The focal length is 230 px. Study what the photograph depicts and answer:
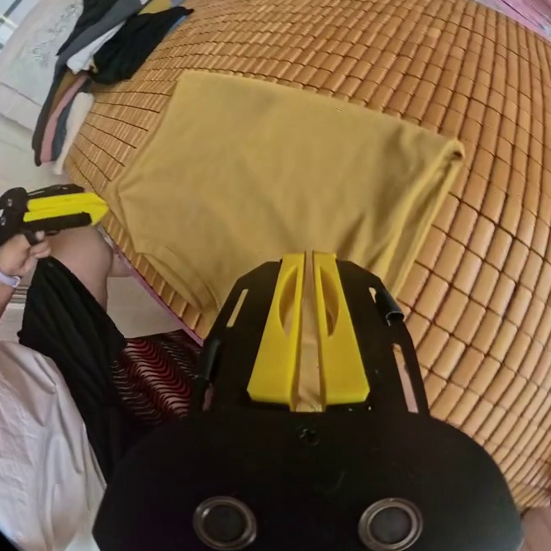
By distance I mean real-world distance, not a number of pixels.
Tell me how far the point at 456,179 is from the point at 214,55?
0.43 metres

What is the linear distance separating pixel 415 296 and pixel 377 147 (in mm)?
149

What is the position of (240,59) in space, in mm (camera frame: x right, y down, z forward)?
(-67, -332, 265)

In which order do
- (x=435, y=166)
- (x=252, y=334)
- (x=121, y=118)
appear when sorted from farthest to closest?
(x=121, y=118), (x=435, y=166), (x=252, y=334)

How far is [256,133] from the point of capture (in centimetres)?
24.2

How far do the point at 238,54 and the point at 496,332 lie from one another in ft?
1.66

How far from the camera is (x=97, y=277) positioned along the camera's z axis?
410mm

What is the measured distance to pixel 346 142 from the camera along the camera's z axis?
20.4 centimetres

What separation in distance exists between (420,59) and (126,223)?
47.2 centimetres

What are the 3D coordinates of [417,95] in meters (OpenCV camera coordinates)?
(0.155, -0.201, 0.178)

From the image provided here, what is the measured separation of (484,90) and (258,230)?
328 millimetres

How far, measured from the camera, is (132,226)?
306 mm

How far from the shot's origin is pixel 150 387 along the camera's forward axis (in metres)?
0.38

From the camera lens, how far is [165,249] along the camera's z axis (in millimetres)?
276

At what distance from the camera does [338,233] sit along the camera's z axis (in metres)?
0.20

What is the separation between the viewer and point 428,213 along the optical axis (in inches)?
6.77

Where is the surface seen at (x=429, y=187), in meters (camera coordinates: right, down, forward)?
(0.140, -0.079, 0.172)

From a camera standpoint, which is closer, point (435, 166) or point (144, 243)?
point (435, 166)

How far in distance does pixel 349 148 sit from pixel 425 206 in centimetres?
9.5

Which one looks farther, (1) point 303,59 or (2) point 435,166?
(1) point 303,59

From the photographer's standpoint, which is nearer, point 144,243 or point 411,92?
point 411,92

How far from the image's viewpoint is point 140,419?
0.32 m

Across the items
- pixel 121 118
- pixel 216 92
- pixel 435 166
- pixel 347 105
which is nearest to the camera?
pixel 435 166
